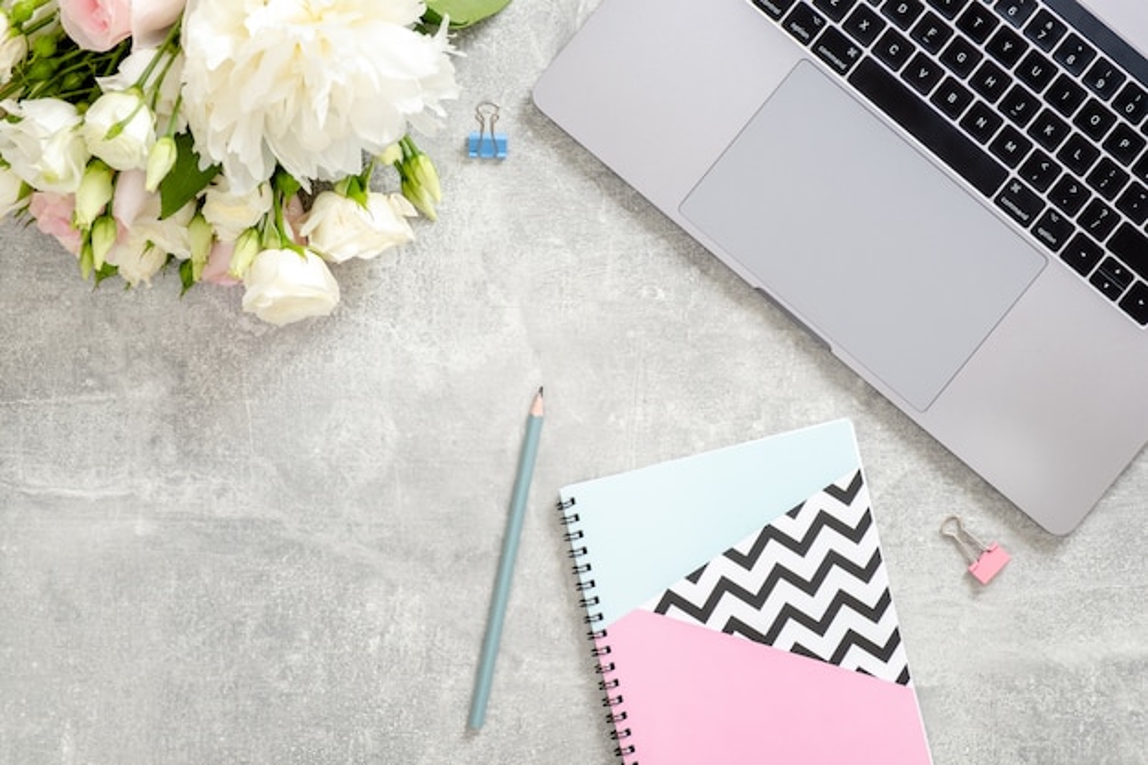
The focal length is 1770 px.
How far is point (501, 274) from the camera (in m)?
0.904
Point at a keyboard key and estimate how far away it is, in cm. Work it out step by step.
Pixel: (928, 127)
Edge pixels: (855, 68), (998, 186)
Apparent size = √((998 − 855)² + (186 − 68)²) = 185 px
Physical size ≈ 9.0 cm
Depth = focal length × physical size / apparent size = 1770 × 9.0 / 185 = 86.1 cm
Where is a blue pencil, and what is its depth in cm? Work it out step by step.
Pixel: (507, 564)
Edge pixels: (474, 729), (540, 388)
Apparent size = √((540 − 474)² + (729 − 388)²) = 347 px
Physical size ≈ 17.6 cm
Depth = focal length × physical size / apparent size = 1770 × 17.6 / 347 = 89.8 cm
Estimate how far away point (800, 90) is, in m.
0.867
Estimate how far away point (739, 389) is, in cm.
90.9
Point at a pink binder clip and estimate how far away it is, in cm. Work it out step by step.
Pixel: (976, 551)
Edge pixels: (945, 520), (998, 573)
Apparent size = √((998 − 945)² + (573 − 520)²) = 75 px
Physical size ≈ 3.8 cm
Depth = focal length × physical size / apparent size = 1770 × 3.8 / 75 = 89.7 cm
